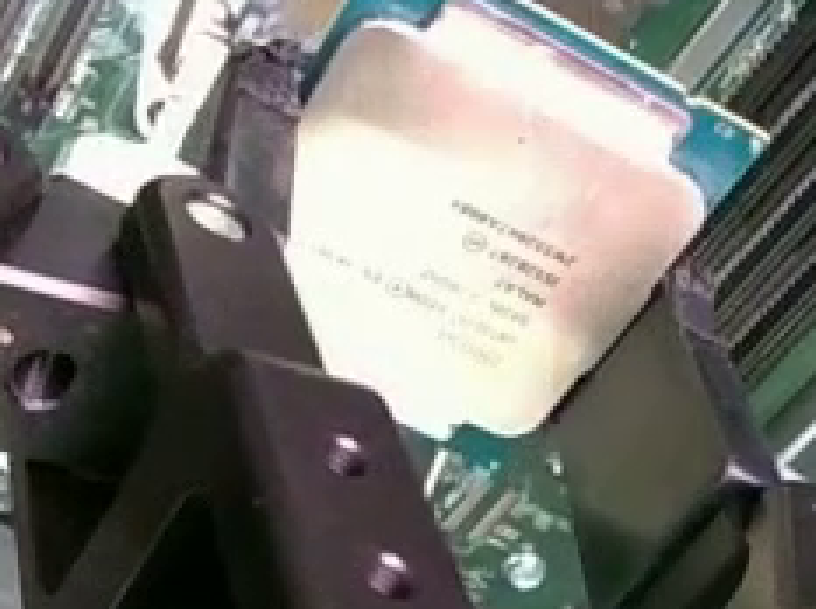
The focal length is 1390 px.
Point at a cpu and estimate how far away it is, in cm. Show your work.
Position in the image: (509, 201)
Opposite edges: (301, 112), (637, 307)
Size in the image = √((637 - 301)² + (307 - 112)²) = 388 px
Physical size ≈ 4.3 cm
Distance from the camera = focal length × physical size / size in the image = 1390 × 4.3 / 388 = 15.4 cm
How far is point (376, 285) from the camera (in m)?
0.15
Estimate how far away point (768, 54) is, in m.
0.20
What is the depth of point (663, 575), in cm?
13.1
